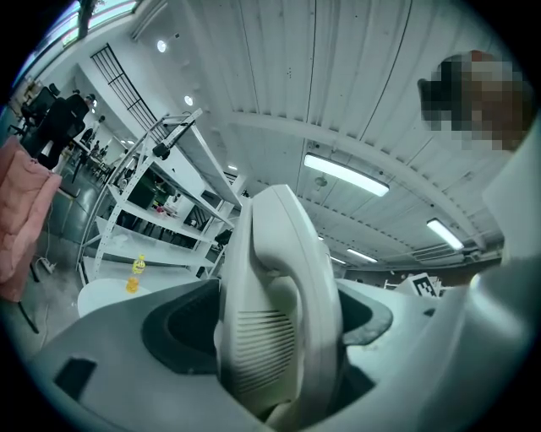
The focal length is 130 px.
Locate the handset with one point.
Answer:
(275,312)

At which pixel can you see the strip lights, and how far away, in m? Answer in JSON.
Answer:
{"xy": [347, 173], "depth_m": 1.449}

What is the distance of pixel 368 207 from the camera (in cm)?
224.5

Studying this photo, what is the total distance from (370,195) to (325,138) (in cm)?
140.8

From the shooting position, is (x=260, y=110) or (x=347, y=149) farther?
(x=260, y=110)

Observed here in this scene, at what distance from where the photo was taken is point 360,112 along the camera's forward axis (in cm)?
101.0

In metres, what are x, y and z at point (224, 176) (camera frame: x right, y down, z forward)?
(-0.634, -0.526, 1.619)

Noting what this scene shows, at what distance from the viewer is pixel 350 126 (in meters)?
1.217

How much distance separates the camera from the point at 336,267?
19.263ft

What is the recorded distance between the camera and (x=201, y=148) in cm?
114.9

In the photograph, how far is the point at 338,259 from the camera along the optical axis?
538.2 centimetres

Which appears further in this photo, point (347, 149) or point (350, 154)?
point (350, 154)

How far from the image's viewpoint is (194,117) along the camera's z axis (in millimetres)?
844

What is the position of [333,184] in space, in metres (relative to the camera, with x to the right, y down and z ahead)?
(1.185, -0.600, 2.259)

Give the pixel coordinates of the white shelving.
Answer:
(143,211)

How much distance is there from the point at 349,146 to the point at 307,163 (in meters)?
0.592

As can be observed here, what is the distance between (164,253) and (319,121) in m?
2.574

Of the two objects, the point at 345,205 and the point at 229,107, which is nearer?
the point at 229,107

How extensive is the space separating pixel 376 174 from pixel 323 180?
854 millimetres

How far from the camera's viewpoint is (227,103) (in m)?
1.553
